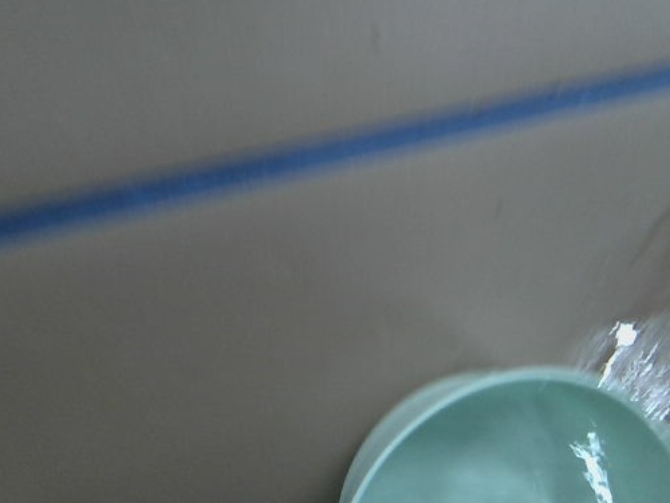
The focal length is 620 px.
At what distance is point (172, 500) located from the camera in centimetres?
20.4

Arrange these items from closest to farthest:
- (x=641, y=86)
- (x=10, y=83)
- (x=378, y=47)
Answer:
(x=10, y=83), (x=378, y=47), (x=641, y=86)

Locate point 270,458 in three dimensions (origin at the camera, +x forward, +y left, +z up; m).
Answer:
(0.210, 0.022, -0.070)

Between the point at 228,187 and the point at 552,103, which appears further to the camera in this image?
the point at 552,103

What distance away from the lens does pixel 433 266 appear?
218 mm

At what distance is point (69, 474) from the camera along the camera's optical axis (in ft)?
0.650

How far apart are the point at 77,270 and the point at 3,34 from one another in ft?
0.239

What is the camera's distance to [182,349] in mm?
203

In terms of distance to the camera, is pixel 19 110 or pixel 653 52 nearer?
pixel 19 110

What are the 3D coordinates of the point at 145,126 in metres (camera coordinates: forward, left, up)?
(0.199, 0.059, 0.039)

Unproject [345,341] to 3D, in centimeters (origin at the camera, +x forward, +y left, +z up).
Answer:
(21.3, -0.3, -3.1)

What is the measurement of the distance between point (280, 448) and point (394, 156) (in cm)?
10.7

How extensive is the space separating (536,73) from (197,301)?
0.473 ft

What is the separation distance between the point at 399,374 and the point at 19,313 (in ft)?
0.406

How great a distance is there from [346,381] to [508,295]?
0.067m

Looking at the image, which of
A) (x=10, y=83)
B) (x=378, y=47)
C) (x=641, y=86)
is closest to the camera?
(x=10, y=83)

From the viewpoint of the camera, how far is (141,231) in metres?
0.200

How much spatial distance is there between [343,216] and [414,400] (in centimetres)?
7.0

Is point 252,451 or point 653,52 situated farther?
point 653,52

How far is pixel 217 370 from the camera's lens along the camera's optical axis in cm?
20.6

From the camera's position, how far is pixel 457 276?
220 millimetres

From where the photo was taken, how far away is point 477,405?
0.222 metres

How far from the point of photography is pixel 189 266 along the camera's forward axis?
0.203 m
